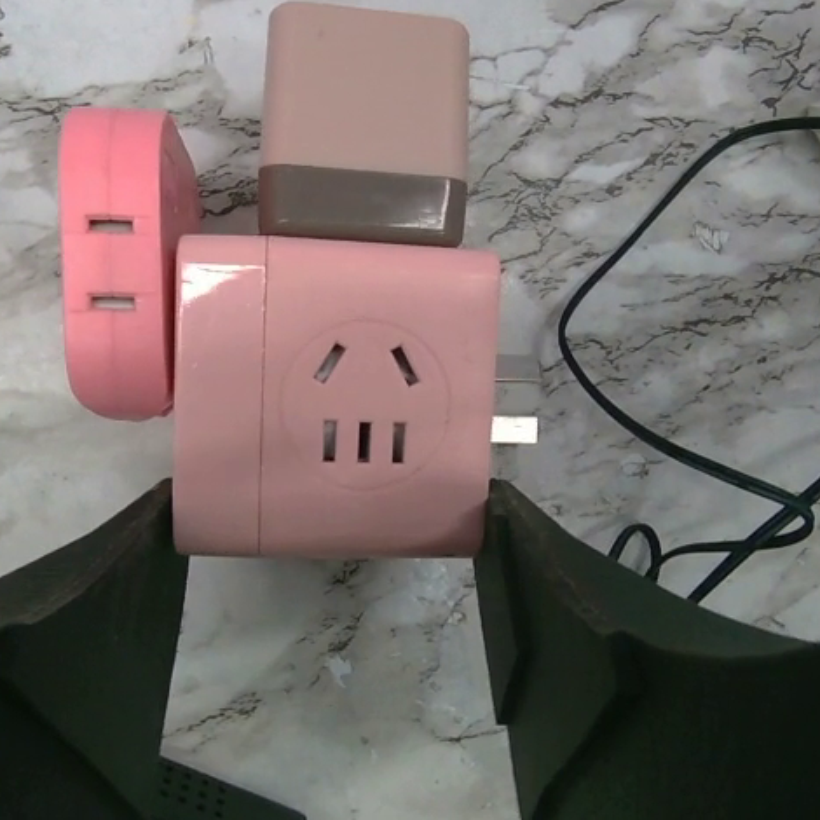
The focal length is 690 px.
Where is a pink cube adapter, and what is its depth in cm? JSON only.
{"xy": [332, 421], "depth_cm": 12.5}
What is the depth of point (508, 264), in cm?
18.9
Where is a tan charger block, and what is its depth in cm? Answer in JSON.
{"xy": [365, 114], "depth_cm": 13.3}
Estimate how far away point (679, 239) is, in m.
0.195
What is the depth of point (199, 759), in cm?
18.6
